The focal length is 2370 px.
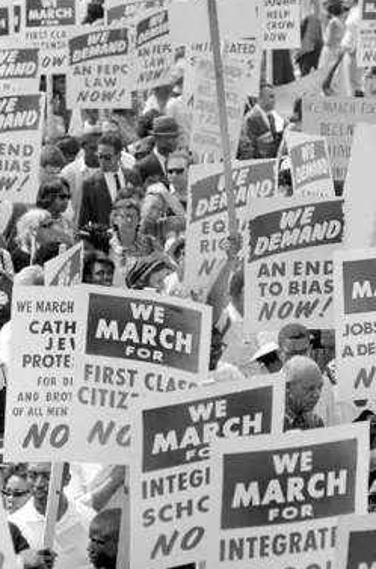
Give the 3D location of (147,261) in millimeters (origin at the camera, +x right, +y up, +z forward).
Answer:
(-243, 135, 14132)

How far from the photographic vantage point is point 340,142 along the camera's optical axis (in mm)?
16496

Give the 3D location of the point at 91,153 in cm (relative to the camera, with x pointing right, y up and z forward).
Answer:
(-71, 96, 1740)

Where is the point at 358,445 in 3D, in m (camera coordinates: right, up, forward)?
(0.58, -0.55, 8.04)

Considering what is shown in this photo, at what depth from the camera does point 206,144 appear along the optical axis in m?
17.0

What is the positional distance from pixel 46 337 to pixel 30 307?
16 centimetres

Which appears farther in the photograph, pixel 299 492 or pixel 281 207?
pixel 281 207

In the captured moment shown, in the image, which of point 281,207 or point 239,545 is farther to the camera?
point 281,207

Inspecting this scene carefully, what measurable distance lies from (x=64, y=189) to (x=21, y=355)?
5802 mm

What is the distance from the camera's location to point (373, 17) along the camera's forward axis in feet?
69.6

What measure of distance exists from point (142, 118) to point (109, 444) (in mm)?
9881

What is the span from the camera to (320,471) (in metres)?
7.95

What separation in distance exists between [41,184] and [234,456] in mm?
8560

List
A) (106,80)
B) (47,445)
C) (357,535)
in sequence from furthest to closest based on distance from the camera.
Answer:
(106,80), (47,445), (357,535)

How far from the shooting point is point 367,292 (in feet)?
37.4

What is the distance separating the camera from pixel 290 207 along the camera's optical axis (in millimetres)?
12638

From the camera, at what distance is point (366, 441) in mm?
8042

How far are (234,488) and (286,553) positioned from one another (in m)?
0.30

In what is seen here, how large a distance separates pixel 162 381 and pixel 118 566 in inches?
37.5

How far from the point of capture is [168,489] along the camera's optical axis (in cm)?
883

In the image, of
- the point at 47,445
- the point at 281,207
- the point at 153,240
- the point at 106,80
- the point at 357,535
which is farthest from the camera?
the point at 106,80

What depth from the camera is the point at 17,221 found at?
52.0 ft

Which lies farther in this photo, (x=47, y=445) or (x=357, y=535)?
(x=47, y=445)
